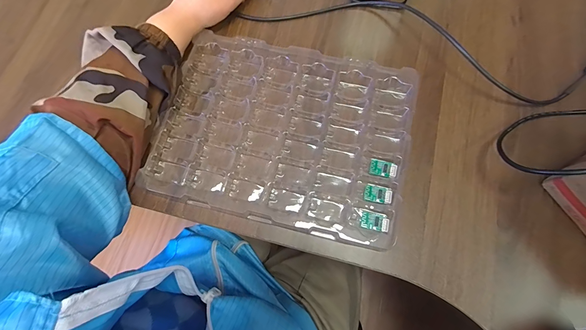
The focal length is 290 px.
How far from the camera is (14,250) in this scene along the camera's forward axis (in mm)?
187

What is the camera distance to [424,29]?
373 millimetres

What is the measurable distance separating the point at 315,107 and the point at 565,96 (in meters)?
0.29

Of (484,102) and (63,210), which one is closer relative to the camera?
(63,210)

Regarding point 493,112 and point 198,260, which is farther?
point 198,260

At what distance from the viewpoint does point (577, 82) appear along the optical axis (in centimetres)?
33.7

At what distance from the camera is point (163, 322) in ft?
0.84

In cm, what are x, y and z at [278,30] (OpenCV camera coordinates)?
(-1.9, -17.8, 38.6)

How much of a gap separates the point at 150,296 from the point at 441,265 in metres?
0.29

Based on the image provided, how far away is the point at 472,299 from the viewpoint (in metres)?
0.29

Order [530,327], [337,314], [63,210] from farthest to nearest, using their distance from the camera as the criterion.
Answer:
[337,314] → [530,327] → [63,210]

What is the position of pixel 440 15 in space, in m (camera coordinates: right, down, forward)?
(0.194, -0.196, 0.382)

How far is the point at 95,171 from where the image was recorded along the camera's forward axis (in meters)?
0.27

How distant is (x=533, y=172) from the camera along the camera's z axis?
25.5 centimetres

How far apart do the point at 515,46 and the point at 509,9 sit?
58 millimetres

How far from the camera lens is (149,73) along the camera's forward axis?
0.31 meters

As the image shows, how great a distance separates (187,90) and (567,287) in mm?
455

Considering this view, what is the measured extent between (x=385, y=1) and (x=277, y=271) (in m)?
0.45

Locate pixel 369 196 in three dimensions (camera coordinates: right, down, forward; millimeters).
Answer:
(83, 34, 315)

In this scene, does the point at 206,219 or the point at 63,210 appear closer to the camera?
the point at 63,210

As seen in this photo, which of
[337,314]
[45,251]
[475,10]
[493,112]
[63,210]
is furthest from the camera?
[337,314]

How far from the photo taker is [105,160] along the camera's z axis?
0.980 feet

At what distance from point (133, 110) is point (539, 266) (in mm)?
440
